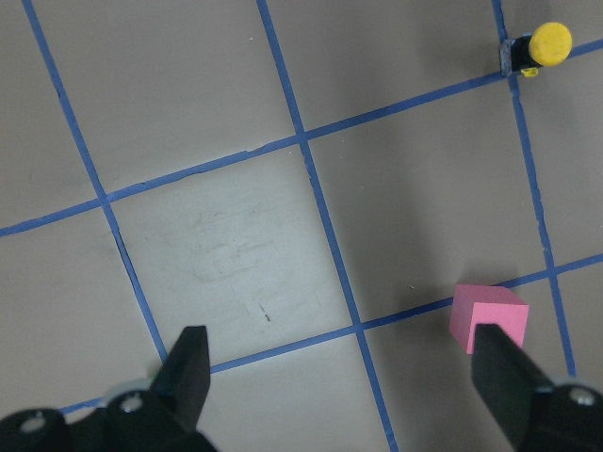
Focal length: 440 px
gripper to the pink cube located at <478, 303>: go left or go right?
Options: right | left
right
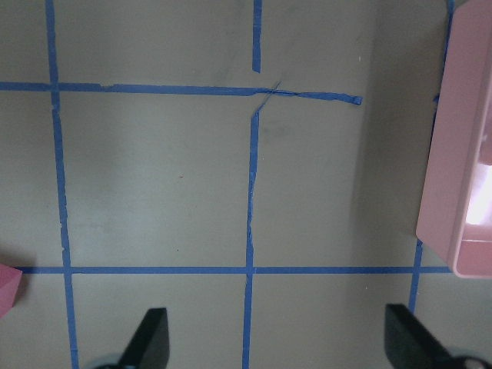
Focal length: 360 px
gripper to the pink cube located at <9, 274>: go left or go right?
Options: left | right
left
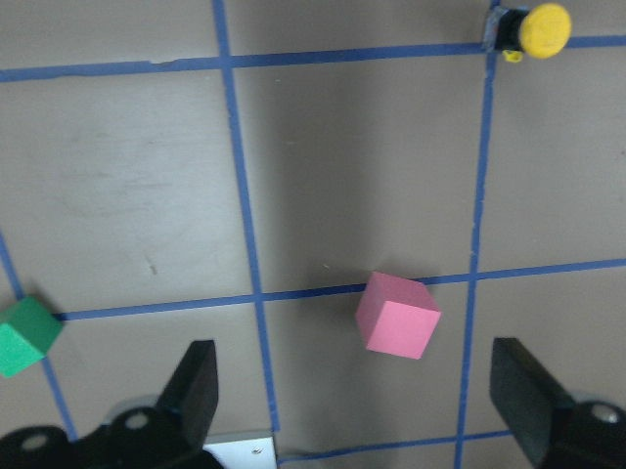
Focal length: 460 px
gripper to the pink cube located at <398, 315>: go left or go right?
Options: right | left
right
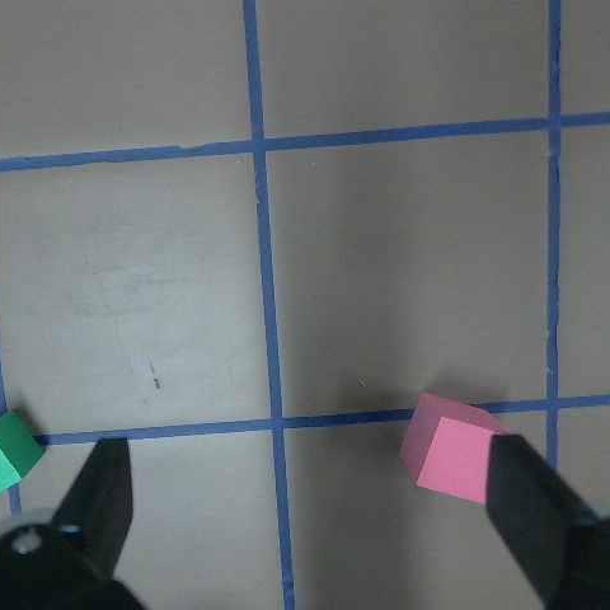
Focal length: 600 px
gripper to the pink cube located at <446, 445>: go left or go right?
Options: left | right
right
